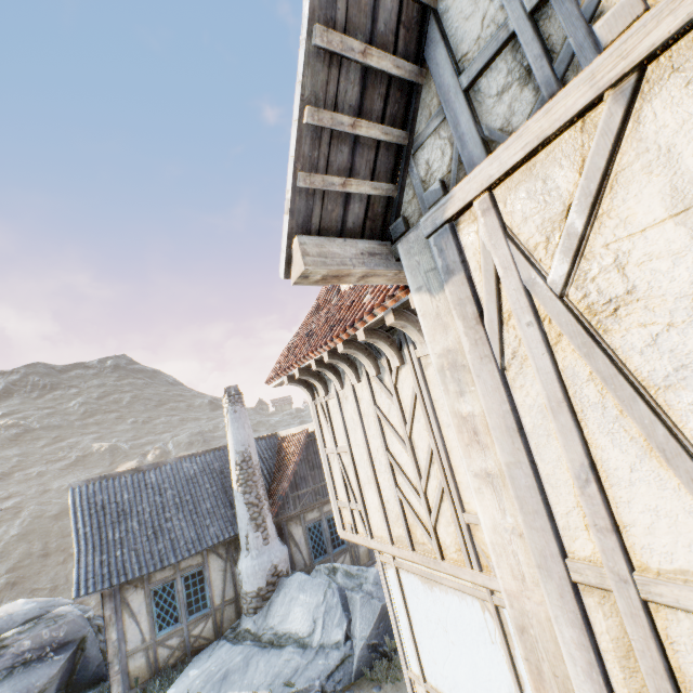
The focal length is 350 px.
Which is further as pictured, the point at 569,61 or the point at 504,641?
the point at 504,641

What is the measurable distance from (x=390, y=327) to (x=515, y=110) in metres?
2.69

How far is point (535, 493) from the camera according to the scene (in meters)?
1.69

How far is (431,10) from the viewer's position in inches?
85.2

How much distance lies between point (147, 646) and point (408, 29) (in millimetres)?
14771

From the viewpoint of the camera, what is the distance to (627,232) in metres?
1.31

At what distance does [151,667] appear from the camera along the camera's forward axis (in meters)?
10.0

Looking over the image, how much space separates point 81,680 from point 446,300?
15746 millimetres

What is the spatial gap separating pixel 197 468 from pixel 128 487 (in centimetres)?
233

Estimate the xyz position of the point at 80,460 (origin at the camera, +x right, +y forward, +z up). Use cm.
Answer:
(-4327, 5641, -1860)

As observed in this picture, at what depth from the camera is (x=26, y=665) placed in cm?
986

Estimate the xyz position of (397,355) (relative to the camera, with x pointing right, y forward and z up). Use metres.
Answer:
(0.62, 4.19, -0.11)

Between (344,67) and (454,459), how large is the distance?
11.5ft

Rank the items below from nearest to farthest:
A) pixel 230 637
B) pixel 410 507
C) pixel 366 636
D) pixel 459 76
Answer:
pixel 459 76
pixel 410 507
pixel 366 636
pixel 230 637

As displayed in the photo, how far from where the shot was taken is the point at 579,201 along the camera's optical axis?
55.6 inches

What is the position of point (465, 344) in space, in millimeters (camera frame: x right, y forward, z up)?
(669, 1956, 9)

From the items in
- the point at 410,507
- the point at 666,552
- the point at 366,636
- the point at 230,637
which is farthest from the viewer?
the point at 230,637

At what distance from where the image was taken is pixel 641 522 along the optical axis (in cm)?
137

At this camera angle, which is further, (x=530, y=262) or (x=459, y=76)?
(x=459, y=76)

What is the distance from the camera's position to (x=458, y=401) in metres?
2.09

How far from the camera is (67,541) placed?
1395 inches

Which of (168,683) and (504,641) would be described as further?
(168,683)

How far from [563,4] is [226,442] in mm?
70248
